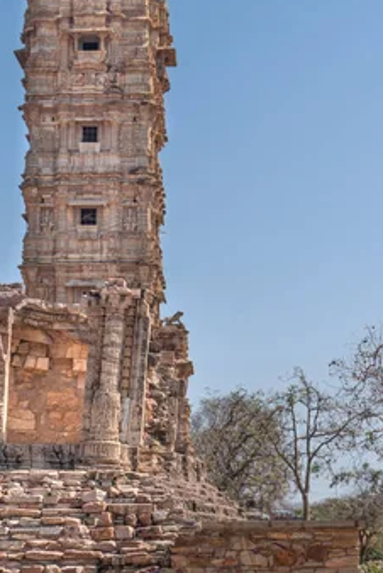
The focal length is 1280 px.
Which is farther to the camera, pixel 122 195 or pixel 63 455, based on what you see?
pixel 122 195

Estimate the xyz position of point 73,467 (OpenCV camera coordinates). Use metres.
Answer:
(-1.50, 2.30, 16.40)

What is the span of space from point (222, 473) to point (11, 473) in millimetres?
25214

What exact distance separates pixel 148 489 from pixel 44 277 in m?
26.0

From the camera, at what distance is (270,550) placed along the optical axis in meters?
12.6

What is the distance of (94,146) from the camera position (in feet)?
138

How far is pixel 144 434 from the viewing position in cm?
1958

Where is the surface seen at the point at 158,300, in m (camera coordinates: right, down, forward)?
(-1.07, 0.46, 41.37)

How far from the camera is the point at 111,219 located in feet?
136

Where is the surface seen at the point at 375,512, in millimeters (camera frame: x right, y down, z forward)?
(6805, 8373, 48086)

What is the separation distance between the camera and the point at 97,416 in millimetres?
17245

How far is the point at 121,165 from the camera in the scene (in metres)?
41.8

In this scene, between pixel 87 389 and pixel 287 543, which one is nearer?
pixel 287 543

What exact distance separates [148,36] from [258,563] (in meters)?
32.4

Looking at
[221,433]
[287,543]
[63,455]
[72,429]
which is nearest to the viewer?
[287,543]

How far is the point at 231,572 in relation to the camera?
12508 millimetres

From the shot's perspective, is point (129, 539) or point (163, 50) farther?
point (163, 50)

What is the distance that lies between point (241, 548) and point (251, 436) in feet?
92.0

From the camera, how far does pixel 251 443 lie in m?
41.9

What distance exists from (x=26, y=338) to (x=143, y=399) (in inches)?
92.3

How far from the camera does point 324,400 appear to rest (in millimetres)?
38042

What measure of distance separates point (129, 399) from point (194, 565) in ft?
19.2

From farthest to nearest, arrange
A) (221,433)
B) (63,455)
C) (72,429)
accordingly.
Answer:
(221,433) → (72,429) → (63,455)
